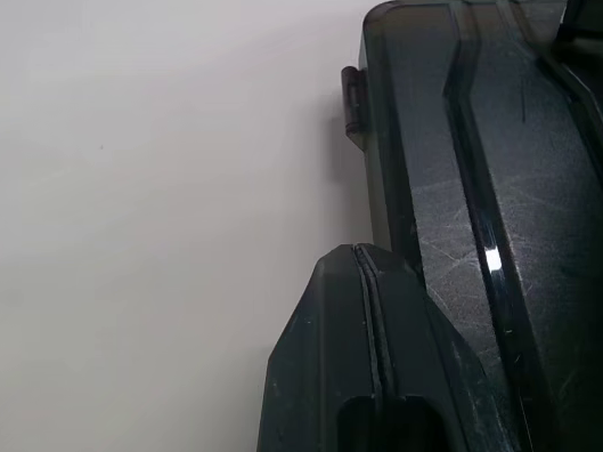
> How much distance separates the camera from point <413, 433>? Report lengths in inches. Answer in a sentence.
Along the camera's viewing axis, point <413, 433> is 2.3in out.
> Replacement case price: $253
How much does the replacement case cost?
$253
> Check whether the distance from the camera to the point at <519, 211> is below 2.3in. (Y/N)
N.
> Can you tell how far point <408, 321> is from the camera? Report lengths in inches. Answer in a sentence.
Point <408, 321> sits 2.6in from the camera.
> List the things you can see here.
Gripper fingers, black ridged case-like object, white surface
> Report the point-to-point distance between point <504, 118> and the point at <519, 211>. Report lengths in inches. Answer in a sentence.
Going straight from point <504, 118> to the point at <519, 211> covers 1.1in.
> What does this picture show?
A dark gripper's closed fingertips are next to a scuffed black plastic case-like object with raised ridges on a plain white surface.
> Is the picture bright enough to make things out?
Yes, it's well lit
